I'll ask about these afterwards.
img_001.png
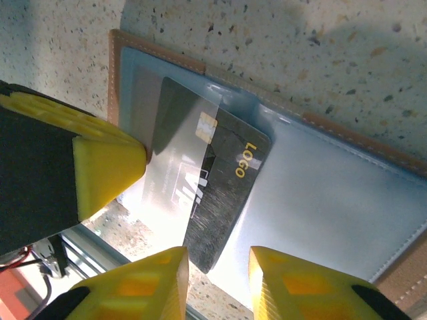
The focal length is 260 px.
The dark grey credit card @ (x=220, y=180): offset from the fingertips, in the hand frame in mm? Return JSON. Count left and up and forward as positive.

{"left_mm": -1, "up_mm": 18, "forward_mm": 25}

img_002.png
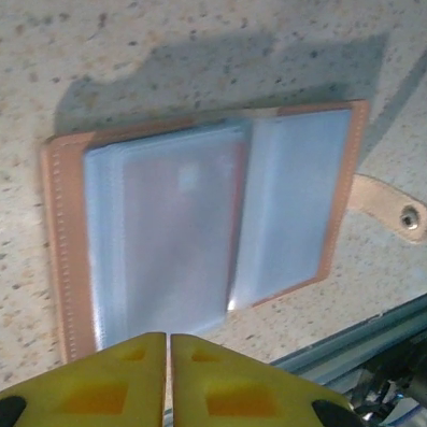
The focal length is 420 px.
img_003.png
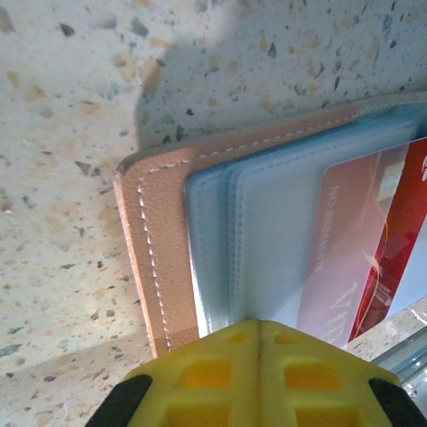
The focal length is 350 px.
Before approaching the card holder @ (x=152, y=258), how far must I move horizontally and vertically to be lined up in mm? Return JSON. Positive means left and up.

{"left_mm": 21, "up_mm": 34}

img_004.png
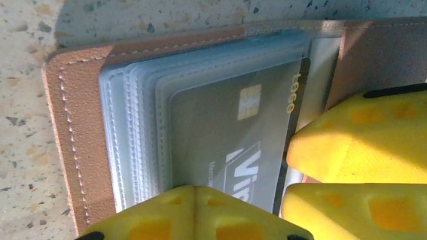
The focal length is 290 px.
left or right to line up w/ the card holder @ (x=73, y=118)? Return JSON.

{"answer": "left"}

